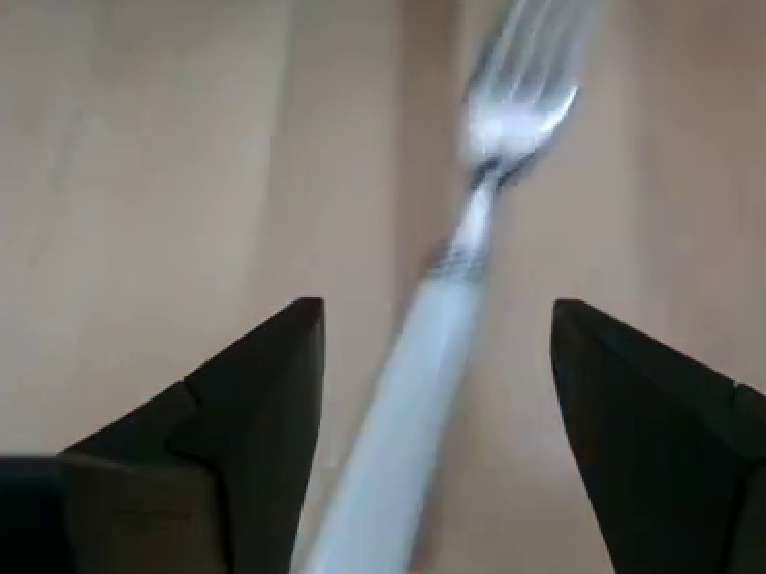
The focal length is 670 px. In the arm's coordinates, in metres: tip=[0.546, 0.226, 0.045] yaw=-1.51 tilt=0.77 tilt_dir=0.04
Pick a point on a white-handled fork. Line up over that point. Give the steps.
White-handled fork: pixel (457, 285)
Where the gripper would land: (425, 359)
Offset right in the picture ~ 0.007 m
Offset up in the picture ~ 0.016 m
Picture right, in the arm's axes = (cos(yaw), sin(yaw)) = (cos(-1.51), sin(-1.51)) = (0.061, -0.998)
Picture up, in the arm's axes = (-sin(yaw), cos(yaw)) = (0.998, 0.061)
Move = offset right * picture right + offset up * picture up = 0.007 * (0.061, -0.998) + 0.016 * (0.998, 0.061) = (0.016, -0.006) m
Target = tip + move = (0.546, 0.226) + (0.016, -0.006) = (0.562, 0.220) m
Distance to move = sqrt(0.016**2 + (-0.006)**2) = 0.017 m
Lined up before the move (within 0.02 m)? 0.017 < 0.02, so yes
